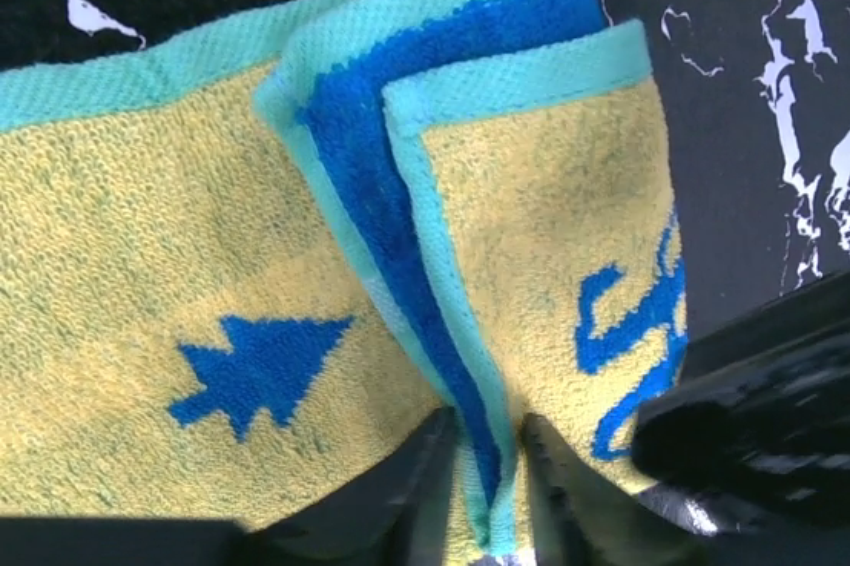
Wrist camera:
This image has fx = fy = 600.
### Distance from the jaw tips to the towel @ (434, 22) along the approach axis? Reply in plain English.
The fingertips would come level with the towel @ (434, 22) after a forward move of 30 millimeters.

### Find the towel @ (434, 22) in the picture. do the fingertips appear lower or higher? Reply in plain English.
In the picture, the fingertips appear lower than the towel @ (434, 22).

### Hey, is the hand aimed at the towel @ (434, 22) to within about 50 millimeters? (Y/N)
N.

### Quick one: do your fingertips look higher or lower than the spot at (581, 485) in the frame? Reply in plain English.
In the frame, the fingertips appear higher than the spot at (581, 485).

